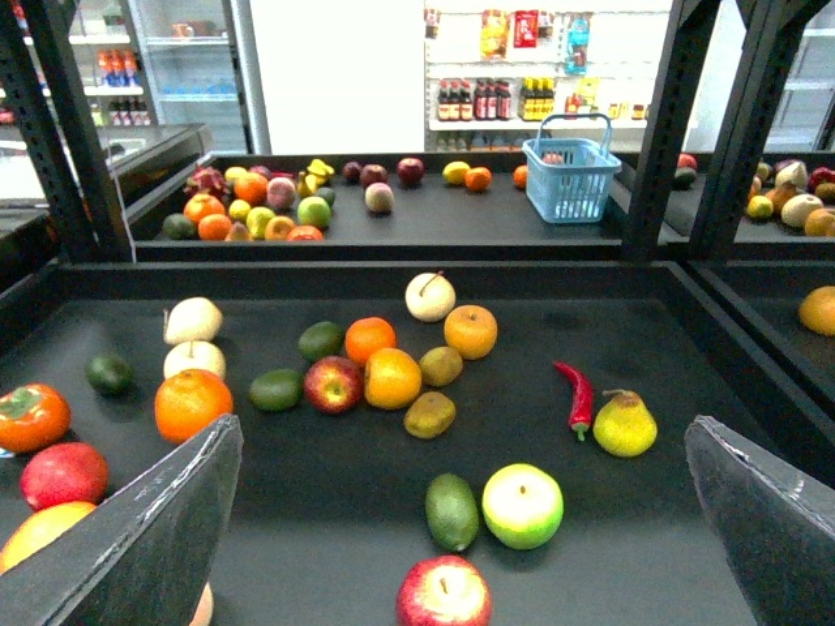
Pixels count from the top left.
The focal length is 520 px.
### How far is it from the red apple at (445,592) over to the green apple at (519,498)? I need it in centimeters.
~13.2 centimeters.

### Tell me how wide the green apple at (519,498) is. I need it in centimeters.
~8.3 centimeters.

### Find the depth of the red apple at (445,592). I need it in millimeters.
~440 millimeters.

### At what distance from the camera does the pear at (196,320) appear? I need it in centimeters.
~84.1 centimeters.

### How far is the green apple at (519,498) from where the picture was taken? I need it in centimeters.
~53.2 centimeters.

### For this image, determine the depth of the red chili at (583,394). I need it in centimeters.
~73.5 centimeters.

